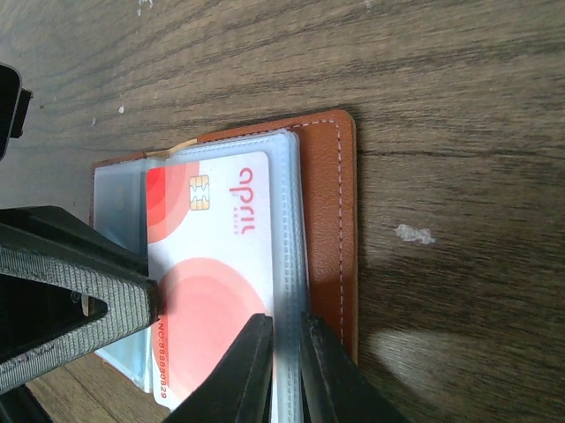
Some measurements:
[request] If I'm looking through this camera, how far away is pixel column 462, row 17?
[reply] ~8 centimeters.
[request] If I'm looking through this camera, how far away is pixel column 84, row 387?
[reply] ~20 centimeters.
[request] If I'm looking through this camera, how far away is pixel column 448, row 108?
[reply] ~8 centimeters.
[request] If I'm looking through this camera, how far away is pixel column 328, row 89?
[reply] ~10 centimeters.
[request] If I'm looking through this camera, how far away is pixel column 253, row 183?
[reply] ~10 centimeters.
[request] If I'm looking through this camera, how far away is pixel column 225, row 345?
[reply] ~11 centimeters.
